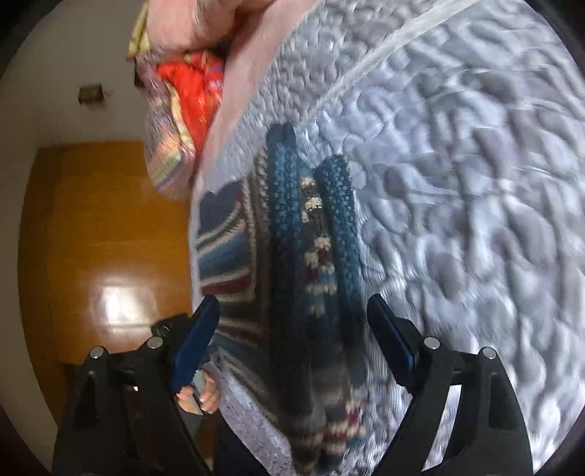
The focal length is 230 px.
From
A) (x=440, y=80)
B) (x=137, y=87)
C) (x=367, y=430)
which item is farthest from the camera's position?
(x=137, y=87)

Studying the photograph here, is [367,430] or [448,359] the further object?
[367,430]

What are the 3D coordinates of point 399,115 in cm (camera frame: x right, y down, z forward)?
(6.8, -8.5, 12.0)

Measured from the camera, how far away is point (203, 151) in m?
0.685

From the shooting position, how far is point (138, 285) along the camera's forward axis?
67.43 inches

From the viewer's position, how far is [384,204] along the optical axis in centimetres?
13.6

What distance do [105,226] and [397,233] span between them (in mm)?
2473

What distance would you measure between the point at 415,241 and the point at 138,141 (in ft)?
9.292

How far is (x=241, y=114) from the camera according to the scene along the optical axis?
0.387m

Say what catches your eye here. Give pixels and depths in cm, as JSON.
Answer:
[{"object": "red patterned cloth", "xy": [189, 95], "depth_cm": 54.9}]

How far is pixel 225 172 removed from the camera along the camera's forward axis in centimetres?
45.8

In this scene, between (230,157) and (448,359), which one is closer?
(448,359)

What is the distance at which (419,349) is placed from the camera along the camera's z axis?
0.233 feet

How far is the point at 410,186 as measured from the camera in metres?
0.119

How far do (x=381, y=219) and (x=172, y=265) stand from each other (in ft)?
7.207

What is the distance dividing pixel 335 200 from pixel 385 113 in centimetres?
7.5

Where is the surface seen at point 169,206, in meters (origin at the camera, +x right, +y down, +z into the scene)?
(-1.302, -0.385, 2.015)

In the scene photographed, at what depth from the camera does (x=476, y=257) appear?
3.40 inches
